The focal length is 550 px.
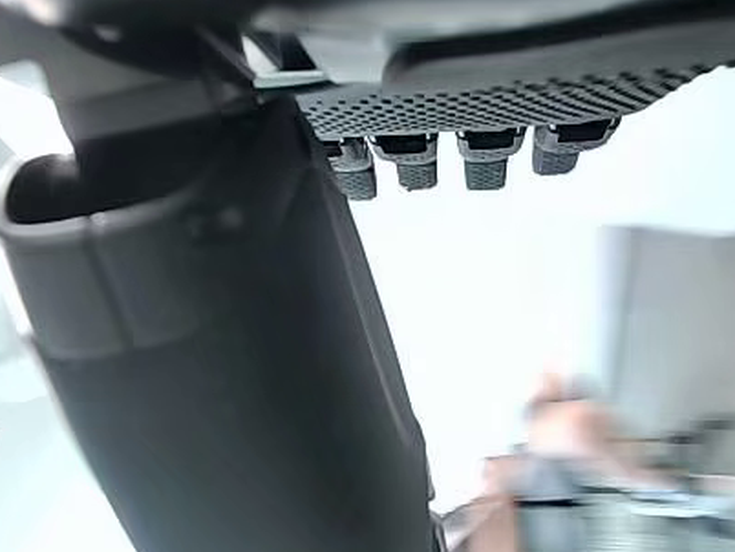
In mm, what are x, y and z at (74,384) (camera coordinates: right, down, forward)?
(-34, 13, 69)

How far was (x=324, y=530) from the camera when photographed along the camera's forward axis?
3.04 inches

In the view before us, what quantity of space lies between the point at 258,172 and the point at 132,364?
26mm

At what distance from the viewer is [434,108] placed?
8.4 centimetres

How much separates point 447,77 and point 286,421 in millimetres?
47

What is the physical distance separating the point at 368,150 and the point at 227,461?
0.086 m

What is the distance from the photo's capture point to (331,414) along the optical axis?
0.075 meters

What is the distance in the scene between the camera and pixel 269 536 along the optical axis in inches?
2.95

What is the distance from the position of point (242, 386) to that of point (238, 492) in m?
0.016

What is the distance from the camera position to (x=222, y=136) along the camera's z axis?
0.064 metres

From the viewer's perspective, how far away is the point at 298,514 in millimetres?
75

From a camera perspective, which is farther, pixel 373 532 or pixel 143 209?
pixel 373 532

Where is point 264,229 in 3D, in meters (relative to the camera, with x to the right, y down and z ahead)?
(-0.012, -0.005, 0.066)

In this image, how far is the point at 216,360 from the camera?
0.064 m

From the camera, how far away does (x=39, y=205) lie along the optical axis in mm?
66

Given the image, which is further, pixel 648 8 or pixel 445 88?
pixel 445 88

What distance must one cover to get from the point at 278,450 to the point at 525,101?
60mm

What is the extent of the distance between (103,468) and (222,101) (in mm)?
49

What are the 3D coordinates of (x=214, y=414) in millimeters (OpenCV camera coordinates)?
(-18, 16, 67)

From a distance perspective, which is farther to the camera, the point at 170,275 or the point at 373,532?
the point at 373,532

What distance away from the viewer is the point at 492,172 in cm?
13.3
